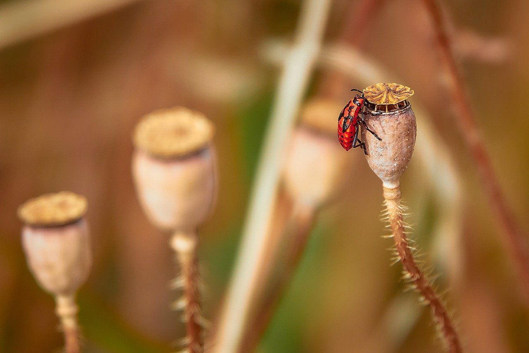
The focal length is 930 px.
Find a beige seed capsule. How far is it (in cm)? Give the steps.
Location: (58, 252)
Endpoints: (50, 194), (72, 352)
Size in pixels = sqrt((72 - 50)^2 + (352 - 194)^2) = 160 px
True size ≈ 2.5 cm
Distance = focal length * true size / size in pixels = 930 * 2.5 / 160 = 14.5 cm
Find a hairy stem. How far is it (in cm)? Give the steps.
Location: (417, 271)
Endpoints: (383, 188), (455, 352)
Size in pixels = sqrt((455 - 383)^2 + (352 - 188)^2) = 179 px
True size ≈ 2.3 cm
Distance = focal length * true size / size in pixels = 930 * 2.3 / 179 = 11.9 cm
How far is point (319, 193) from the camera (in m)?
0.172
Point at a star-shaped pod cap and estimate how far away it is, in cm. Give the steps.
Location: (173, 133)
Endpoints: (133, 136), (213, 128)
Size in pixels = sqrt((213 - 133)^2 + (136 - 128)^2) = 80 px
True size ≈ 1.2 cm
Distance = focal length * true size / size in pixels = 930 * 1.2 / 80 = 13.9 cm
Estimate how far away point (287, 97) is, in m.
0.191
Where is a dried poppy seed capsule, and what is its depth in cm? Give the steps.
Location: (175, 167)
Endpoints: (172, 108), (177, 229)
Size in pixels = sqrt((177 - 172)^2 + (229 - 108)^2) = 121 px
True size ≈ 1.8 cm
Distance = focal length * true size / size in pixels = 930 * 1.8 / 121 = 13.8 cm
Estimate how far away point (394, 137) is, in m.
0.112
